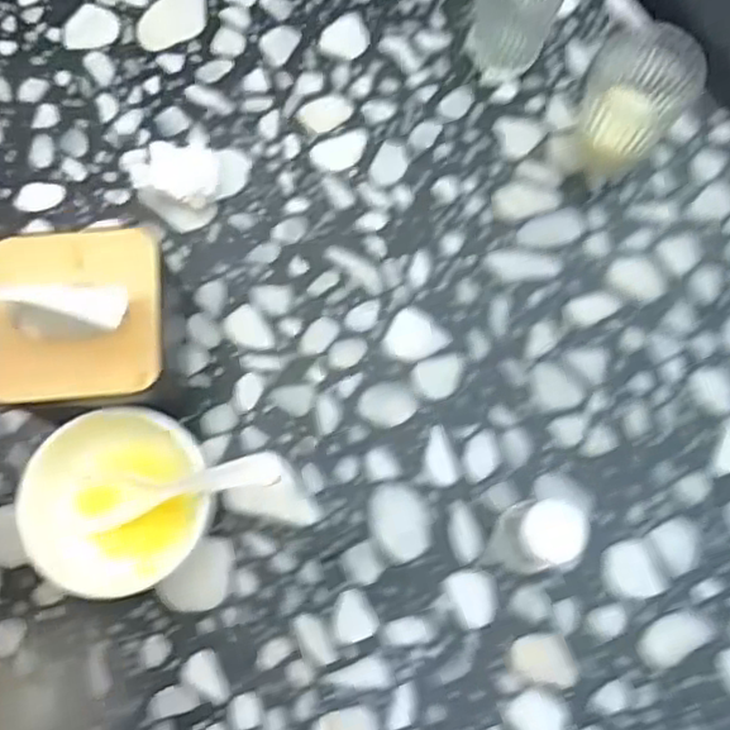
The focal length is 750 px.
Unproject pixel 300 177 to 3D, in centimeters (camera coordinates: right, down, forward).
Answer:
(-4.9, -14.3, 57.2)

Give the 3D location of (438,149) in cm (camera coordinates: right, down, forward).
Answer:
(5.7, -16.6, 57.9)

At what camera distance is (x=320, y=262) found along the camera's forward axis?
0.557m

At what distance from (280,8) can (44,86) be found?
0.647ft

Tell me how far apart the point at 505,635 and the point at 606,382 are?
187 millimetres

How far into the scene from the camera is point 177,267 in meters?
0.552

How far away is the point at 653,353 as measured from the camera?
0.536m

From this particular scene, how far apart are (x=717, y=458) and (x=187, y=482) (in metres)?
0.357

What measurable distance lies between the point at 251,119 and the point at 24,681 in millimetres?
429

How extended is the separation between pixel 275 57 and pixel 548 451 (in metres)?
0.372

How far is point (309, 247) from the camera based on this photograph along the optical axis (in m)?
0.561

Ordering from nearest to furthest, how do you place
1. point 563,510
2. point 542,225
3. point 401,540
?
point 563,510, point 401,540, point 542,225

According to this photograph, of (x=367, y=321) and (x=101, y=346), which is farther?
(x=367, y=321)

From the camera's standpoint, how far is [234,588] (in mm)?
499

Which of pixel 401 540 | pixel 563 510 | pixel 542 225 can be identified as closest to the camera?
pixel 563 510

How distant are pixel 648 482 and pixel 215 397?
306 millimetres

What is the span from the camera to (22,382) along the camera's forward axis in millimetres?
443

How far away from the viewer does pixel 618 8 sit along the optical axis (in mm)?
614

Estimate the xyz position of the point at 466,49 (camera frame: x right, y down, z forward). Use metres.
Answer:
(0.081, -0.251, 0.599)

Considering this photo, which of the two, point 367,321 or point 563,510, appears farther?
point 367,321

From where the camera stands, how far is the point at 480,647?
1.603 feet

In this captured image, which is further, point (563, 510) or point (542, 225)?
point (542, 225)

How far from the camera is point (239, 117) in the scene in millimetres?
585
